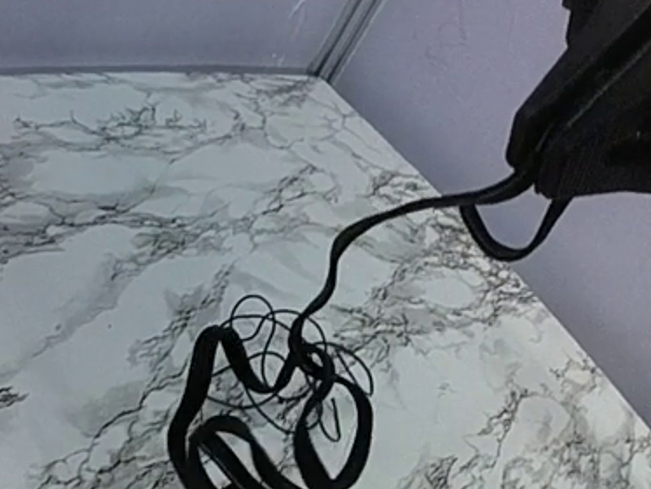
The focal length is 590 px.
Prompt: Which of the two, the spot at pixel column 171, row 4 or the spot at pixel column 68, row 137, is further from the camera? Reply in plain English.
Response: My answer is the spot at pixel column 171, row 4.

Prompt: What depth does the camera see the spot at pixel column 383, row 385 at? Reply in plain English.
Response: Close to 43.9 centimeters.

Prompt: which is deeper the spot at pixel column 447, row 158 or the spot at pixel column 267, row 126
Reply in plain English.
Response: The farther one is the spot at pixel column 447, row 158.

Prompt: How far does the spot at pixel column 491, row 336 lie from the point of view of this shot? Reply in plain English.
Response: Estimated at 56.0 centimeters.

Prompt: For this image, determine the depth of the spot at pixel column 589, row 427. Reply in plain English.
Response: Approximately 53.7 centimeters.

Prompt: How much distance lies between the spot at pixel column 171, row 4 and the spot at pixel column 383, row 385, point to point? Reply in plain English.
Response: Close to 44.8 centimeters.

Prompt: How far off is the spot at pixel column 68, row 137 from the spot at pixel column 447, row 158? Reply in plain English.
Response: That's roughly 49.5 centimeters.

